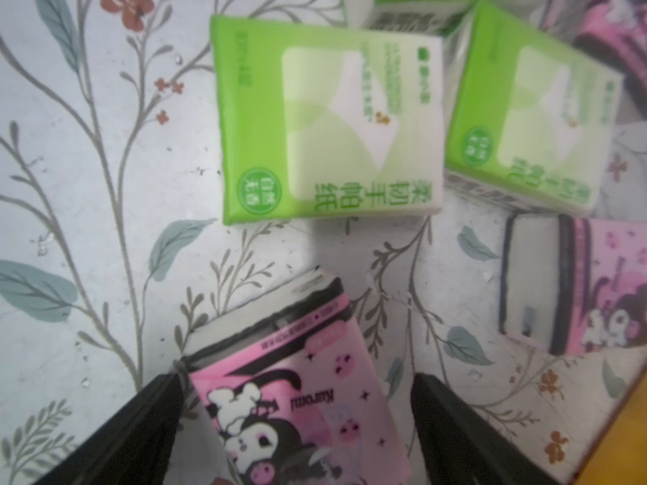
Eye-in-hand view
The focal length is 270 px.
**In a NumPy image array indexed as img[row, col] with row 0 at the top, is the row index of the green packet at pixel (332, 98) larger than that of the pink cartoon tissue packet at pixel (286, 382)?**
No

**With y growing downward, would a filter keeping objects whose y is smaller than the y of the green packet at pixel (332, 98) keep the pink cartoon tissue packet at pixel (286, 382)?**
No

